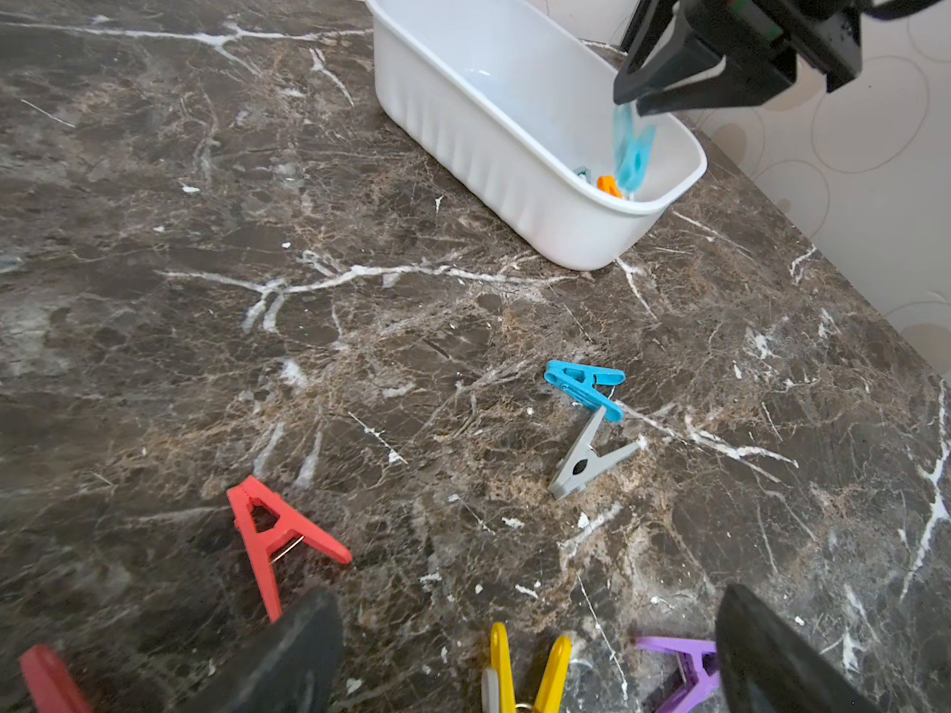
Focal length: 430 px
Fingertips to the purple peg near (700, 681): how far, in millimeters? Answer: 130 mm
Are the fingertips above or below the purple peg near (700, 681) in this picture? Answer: above
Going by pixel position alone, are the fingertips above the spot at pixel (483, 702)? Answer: yes
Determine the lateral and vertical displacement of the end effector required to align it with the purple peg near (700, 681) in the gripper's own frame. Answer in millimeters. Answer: right: 73 mm, down: 99 mm
